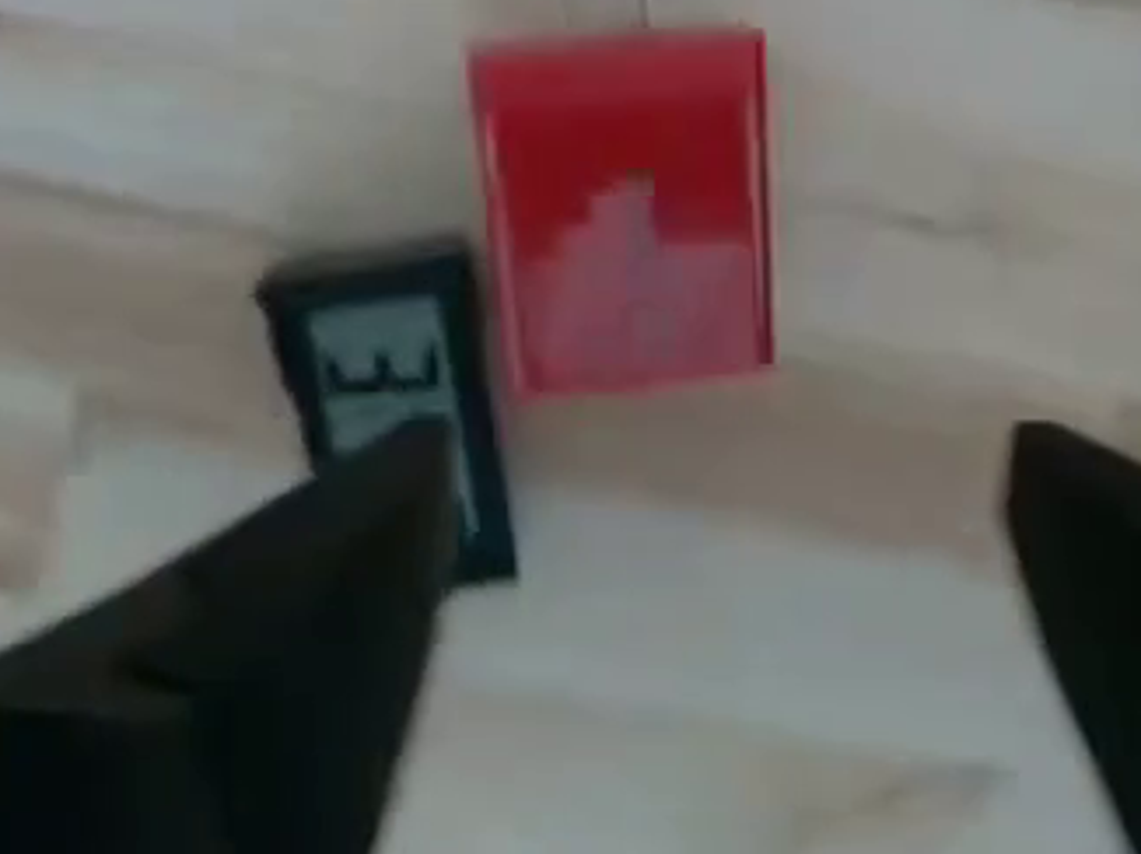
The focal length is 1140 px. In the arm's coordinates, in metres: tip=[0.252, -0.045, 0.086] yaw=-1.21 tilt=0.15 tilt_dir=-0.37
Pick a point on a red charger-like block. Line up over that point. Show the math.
Red charger-like block: at (621, 113)
Going straight down, the gripper lands at: (629, 236)
Offset right in the picture ~ -0.005 m
Offset up in the picture ~ 0.026 m
Picture right, in the arm's axes = (cos(yaw), sin(yaw)) = (cos(-1.21), sin(-1.21)) = (0.353, -0.936)
Picture up, in the arm's axes = (-sin(yaw), cos(yaw)) = (0.936, 0.353)
Move = offset right * picture right + offset up * picture up = -0.005 * (0.353, -0.936) + 0.026 * (0.936, 0.353) = (0.023, 0.014) m
New position = tip + move = (0.252, -0.045) + (0.023, 0.014) = (0.275, -0.031) m
Length of the move = sqrt(0.023**2 + 0.014**2) = 0.027 m
Lined up already (within 0.02 m)? 0.027 >= 0.02, so no
